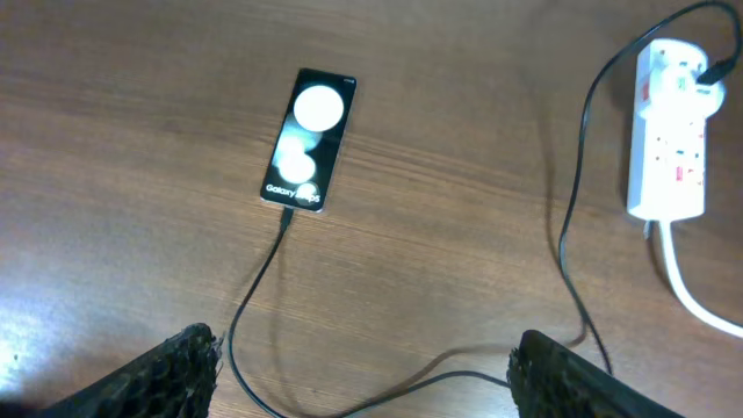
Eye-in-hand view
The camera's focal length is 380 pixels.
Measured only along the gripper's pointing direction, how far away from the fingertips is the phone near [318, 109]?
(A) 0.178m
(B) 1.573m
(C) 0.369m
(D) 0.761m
(C) 0.369m
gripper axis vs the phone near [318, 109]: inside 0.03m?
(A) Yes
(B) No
(B) No
